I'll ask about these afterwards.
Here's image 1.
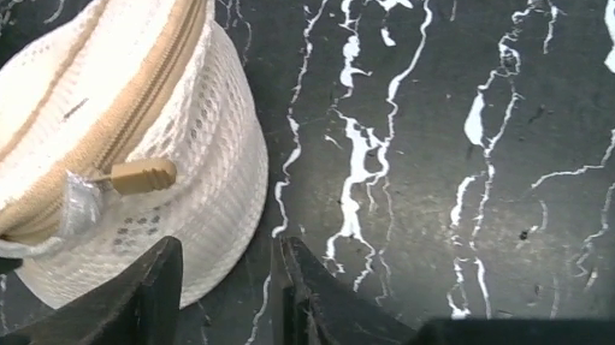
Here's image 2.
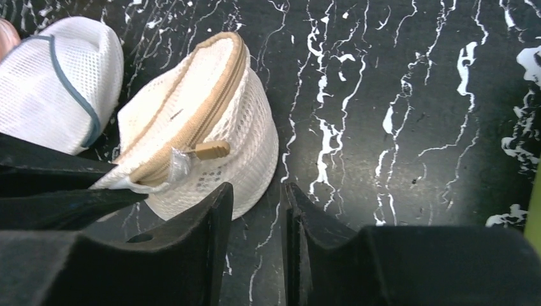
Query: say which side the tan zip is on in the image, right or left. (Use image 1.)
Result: left
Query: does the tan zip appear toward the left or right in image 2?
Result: left
